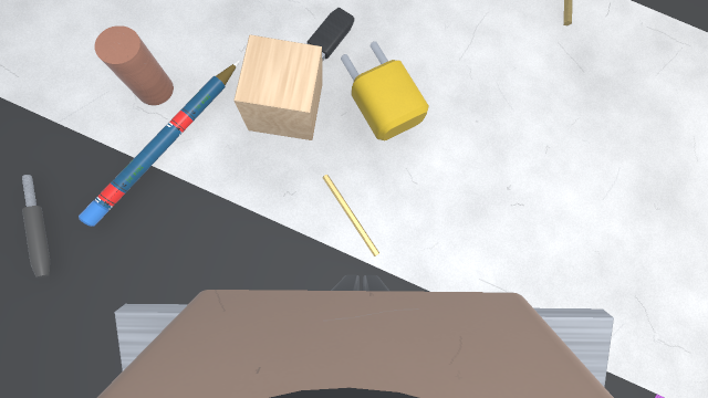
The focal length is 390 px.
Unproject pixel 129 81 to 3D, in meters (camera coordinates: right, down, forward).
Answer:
(-0.110, -0.058, 0.190)

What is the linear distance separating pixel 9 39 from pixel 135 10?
0.070 metres

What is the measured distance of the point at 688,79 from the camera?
0.800 feet

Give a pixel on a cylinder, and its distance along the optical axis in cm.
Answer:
(134,64), 18.1 cm

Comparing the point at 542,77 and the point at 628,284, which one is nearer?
the point at 628,284

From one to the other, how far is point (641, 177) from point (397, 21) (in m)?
0.171

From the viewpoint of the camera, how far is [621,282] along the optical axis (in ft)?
0.690

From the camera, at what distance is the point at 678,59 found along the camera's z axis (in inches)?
9.72

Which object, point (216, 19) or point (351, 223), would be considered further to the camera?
point (216, 19)

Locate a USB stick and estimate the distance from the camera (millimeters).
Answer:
(332, 31), 226 millimeters

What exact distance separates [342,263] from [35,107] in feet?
0.611

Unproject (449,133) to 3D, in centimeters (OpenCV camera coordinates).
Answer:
(5.5, -3.8, 22.4)

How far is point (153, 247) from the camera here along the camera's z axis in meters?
0.198

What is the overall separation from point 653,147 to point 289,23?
0.230 m

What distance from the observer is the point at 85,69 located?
0.713ft

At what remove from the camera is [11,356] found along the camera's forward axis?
182 mm

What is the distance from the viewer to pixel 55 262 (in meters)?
0.193

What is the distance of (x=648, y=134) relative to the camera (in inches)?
9.16

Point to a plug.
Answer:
[386, 96]

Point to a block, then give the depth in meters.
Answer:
(280, 87), 0.184 meters

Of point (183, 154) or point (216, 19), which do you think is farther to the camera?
point (216, 19)

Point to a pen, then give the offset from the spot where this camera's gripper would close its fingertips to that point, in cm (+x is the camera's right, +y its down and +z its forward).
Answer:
(155,148), offset (-10.6, -5.9, 4.7)
